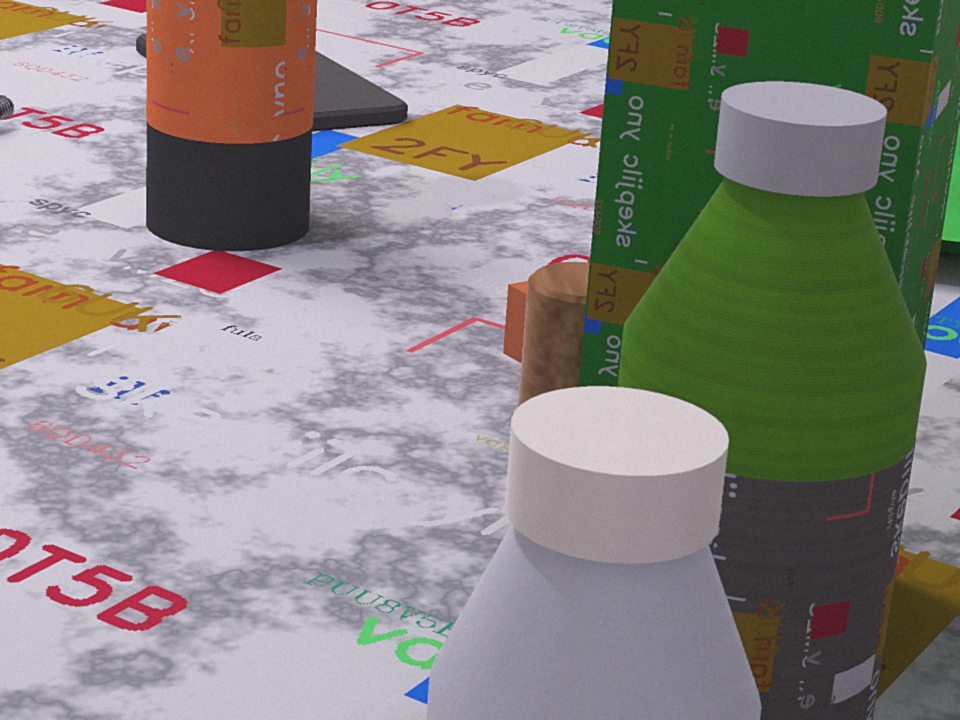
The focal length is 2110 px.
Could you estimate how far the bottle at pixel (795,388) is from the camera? approximately 37.6 centimeters
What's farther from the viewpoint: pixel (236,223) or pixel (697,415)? pixel (236,223)
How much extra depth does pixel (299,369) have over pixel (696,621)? approximately 36.7 centimeters
